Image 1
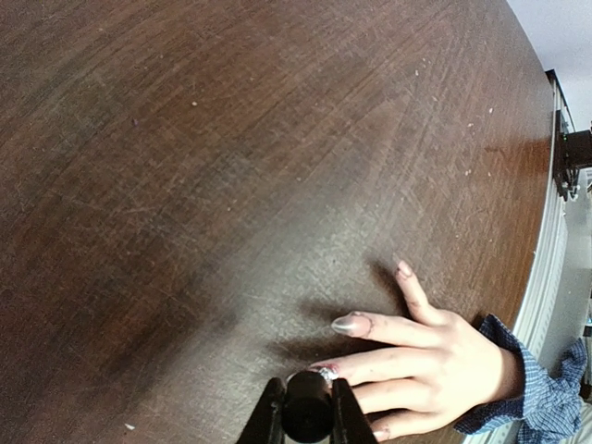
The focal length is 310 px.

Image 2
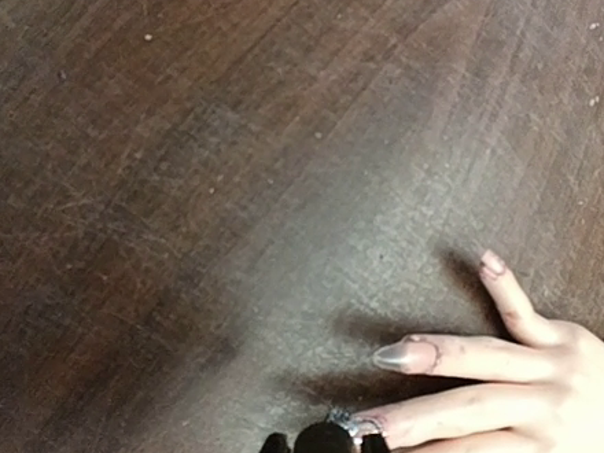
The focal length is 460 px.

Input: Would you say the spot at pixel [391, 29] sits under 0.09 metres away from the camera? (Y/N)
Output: N
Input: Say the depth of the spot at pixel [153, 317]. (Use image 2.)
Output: It's 0.129 metres away.
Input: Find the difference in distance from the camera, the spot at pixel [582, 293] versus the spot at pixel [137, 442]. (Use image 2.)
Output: It's 0.072 metres deeper.
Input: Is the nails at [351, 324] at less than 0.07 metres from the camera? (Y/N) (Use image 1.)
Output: N
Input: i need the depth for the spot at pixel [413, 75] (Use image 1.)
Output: Its depth is about 0.204 metres.
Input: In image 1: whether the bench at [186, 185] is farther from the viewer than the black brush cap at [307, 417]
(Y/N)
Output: Y
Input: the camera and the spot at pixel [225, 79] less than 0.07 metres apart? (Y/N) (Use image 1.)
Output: N
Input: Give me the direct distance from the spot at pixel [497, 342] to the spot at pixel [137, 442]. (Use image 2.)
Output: They're about 0.126 metres apart.
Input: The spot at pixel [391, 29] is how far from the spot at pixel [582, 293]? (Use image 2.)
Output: Close to 0.155 metres.
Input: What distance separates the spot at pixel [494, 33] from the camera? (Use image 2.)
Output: Its depth is about 0.176 metres.
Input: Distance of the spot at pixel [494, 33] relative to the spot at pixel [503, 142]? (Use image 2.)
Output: roughly 0.049 metres
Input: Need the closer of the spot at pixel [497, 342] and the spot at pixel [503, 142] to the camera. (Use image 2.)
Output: That would be the spot at pixel [497, 342].
